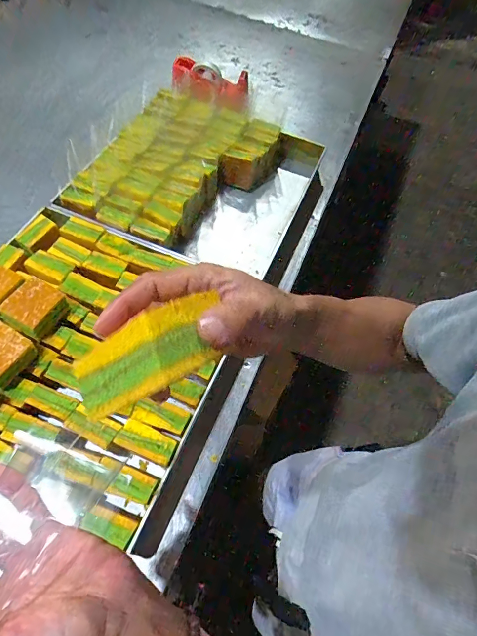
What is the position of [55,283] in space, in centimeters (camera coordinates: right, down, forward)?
(-31.2, -5.9, 65.3)

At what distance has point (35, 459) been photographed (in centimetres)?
50.9

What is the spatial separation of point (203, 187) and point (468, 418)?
26.47 inches

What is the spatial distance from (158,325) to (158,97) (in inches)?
36.62

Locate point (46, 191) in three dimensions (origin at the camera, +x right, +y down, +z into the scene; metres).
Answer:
(-0.407, -0.268, 0.813)

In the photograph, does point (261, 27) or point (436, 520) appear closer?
point (436, 520)

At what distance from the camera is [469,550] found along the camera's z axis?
8.61 inches

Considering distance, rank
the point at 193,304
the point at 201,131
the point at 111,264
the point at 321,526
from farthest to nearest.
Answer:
the point at 201,131 > the point at 111,264 > the point at 321,526 > the point at 193,304

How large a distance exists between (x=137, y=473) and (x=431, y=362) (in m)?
0.38

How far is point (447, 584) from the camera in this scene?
22.8 centimetres

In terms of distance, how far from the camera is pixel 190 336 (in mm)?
208

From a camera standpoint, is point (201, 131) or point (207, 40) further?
point (207, 40)

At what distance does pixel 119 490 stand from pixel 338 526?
0.28m

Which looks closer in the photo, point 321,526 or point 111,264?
point 321,526

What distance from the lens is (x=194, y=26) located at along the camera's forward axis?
125.3 centimetres

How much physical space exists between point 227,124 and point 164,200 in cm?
28.7

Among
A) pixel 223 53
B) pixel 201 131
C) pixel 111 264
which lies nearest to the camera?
pixel 111 264

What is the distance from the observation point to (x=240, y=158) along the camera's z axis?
867mm

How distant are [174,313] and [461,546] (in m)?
0.22

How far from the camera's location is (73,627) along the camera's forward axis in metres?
0.22

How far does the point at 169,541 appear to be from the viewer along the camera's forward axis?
534mm

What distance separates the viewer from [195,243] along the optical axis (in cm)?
81.4

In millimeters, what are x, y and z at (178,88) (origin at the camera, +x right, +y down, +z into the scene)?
(-145, -559, 936)
